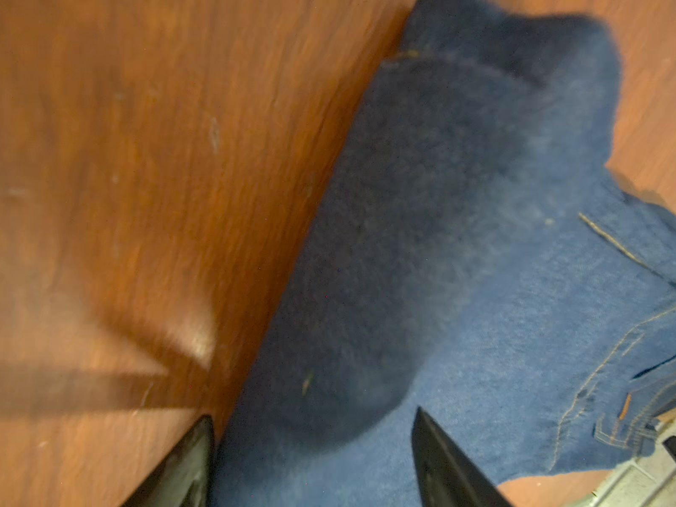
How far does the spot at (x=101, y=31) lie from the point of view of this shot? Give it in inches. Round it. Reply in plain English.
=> The distance between the lens and the spot at (x=101, y=31) is 2 in.
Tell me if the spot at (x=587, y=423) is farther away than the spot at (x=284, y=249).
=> Yes.
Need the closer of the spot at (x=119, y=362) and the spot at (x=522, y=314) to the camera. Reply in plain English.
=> In the comparison between the spot at (x=119, y=362) and the spot at (x=522, y=314), the closer to the camera is the spot at (x=119, y=362).
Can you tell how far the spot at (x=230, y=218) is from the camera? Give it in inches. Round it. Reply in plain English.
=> The camera is separated from the spot at (x=230, y=218) by 3 in.
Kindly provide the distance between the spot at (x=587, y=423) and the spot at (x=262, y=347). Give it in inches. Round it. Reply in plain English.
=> A straight line from the spot at (x=587, y=423) to the spot at (x=262, y=347) would be 13 in long.
